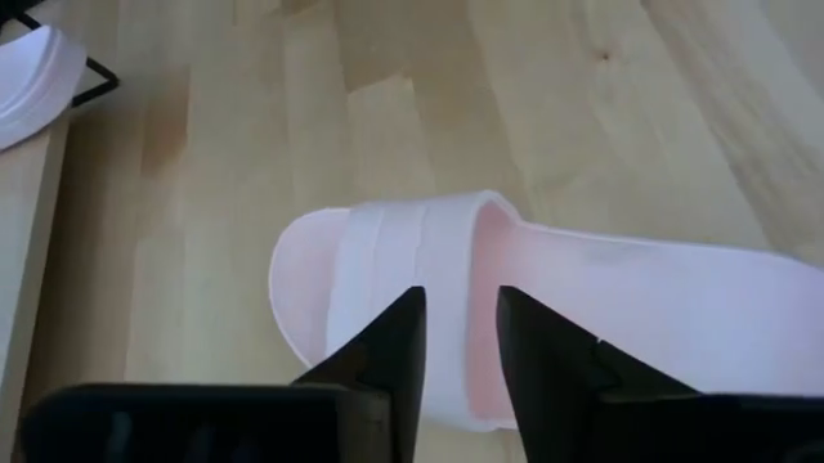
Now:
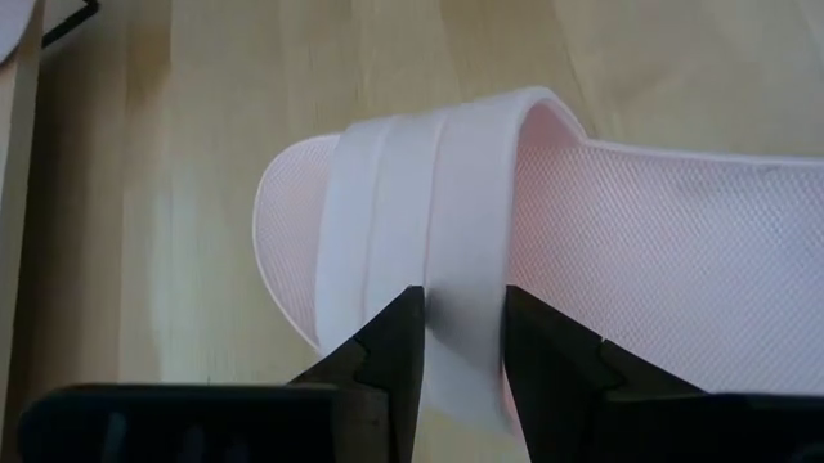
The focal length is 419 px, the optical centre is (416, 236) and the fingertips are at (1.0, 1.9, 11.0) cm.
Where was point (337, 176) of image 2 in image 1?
[348, 241]
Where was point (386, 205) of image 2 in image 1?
[384, 263]
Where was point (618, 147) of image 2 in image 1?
[544, 228]
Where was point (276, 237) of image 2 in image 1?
[290, 283]
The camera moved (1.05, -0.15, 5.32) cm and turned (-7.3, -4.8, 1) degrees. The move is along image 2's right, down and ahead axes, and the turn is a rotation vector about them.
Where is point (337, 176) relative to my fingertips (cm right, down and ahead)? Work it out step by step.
In image 1: (348, 241)
Lens distortion: small
Without the rotation = (348, 241) rotated by (7.3, 4.8, -1) degrees = (383, 188)
Parallax in x = 383 - 337 = 46 px
Pixels from centre = 383 - 416 = -33 px
Depth = (focal length * move right - pixels from centre * move ahead) / parallax = (419 * 1.05 - (-33) * 5.32) / 46 = (439.95 - (-175.56)) / 46 = 615.51 / 46 = 13.4 cm
Right of the camera = (x - centre x) * depth / focal length = (337 - 416) * 13.4 / 419 = -2.5 cm
Down from the camera = (y - centre y) * depth / focal length = (176 - 236) * 13.4 / 419 = -1.9 cm
Offset = (right, down, depth) - fingertips = (-2.5, -1.9, 13.4) - (1.0, 1.9, 11.0) = (-3.5, -3.8, 2.4) cm
Would closing now pinch that exact spot? no
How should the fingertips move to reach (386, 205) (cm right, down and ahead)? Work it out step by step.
In image 1: (384, 263)
Lens distortion: small
Without the rotation = (384, 263) rotated by (7.3, 4.8, -1) degrees = (419, 210)
Parallax in x = 419 - 386 = 33 px
Pixels from centre = 419 - 416 = 3 px
Depth = (focal length * move right - pixels from centre * move ahead) / parallax = (419 * 1.05 - 3 * 5.32) / 33 = (439.95 - 15.96) / 33 = 423.99 / 33 = 12.8 cm
Right of the camera = (x - centre x) * depth / focal length = (386 - 416) * 12.8 / 419 = -0.9 cm
Down from the camera = (y - centre y) * depth / focal length = (205 - 236) * 12.8 / 419 = -0.9 cm
Offset = (right, down, depth) - fingertips = (-0.9, -0.9, 12.8) - (1.0, 1.9, 11.0) = (-1.9, -2.8, 1.8) cm
Would closing now pinch that exact spot? no
